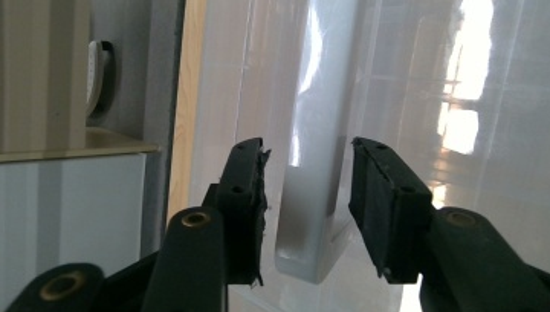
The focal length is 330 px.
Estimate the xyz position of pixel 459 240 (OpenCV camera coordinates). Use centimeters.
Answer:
(3.6, 1.7, 6.5)

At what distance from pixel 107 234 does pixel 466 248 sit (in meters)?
1.571

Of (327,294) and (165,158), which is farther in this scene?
(165,158)

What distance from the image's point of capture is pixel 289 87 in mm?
352

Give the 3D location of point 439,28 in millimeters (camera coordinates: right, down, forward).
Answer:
(131, -102, 260)

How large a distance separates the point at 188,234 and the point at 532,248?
0.265 metres

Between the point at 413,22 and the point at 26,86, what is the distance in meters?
1.289

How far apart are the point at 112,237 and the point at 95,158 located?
0.361m

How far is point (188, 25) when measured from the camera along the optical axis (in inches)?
17.59

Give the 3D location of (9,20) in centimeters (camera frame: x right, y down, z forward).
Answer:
(-86.0, -43.9, 105.2)

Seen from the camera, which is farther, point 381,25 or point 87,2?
point 87,2

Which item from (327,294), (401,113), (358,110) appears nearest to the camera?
(401,113)

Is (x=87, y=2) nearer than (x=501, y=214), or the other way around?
(x=501, y=214)

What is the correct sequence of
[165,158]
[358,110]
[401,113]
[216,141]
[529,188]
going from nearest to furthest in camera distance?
[529,188] < [401,113] < [358,110] < [216,141] < [165,158]

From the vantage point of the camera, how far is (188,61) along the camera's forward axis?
452mm

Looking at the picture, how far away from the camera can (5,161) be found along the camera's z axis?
3.600 ft

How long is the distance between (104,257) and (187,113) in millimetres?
1233

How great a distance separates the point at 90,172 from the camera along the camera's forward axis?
130.3 cm

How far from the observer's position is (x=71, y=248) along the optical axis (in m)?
1.299

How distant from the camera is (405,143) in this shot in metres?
0.284

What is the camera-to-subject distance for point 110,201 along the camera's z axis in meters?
1.387

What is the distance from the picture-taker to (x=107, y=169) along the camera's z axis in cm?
135.4

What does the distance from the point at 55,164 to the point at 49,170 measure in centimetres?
2.9
